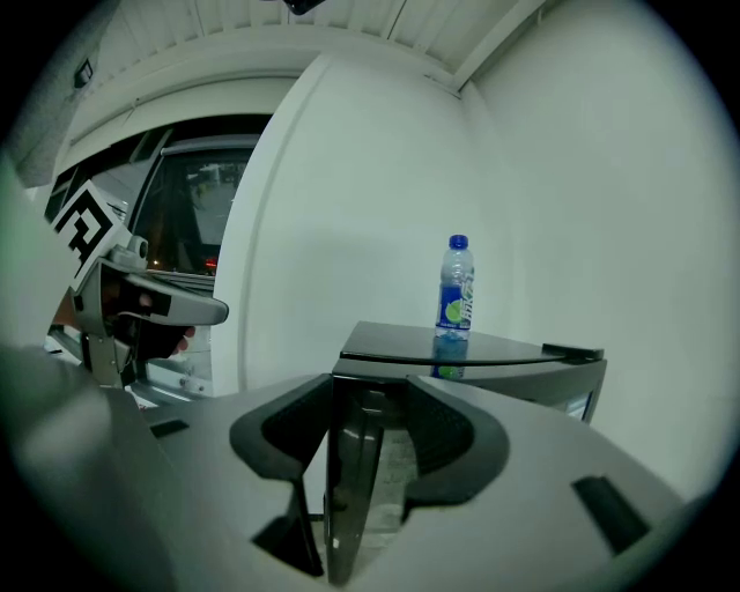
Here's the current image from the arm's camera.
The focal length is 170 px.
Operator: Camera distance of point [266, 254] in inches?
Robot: 18.5 inches.
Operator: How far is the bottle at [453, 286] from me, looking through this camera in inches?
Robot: 12.2 inches.
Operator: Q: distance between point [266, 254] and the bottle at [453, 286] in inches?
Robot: 19.9 inches.
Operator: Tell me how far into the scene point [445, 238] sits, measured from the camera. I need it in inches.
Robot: 24.7 inches.
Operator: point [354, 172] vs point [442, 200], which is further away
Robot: Point [442, 200].
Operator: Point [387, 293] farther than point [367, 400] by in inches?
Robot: 17.5 inches.
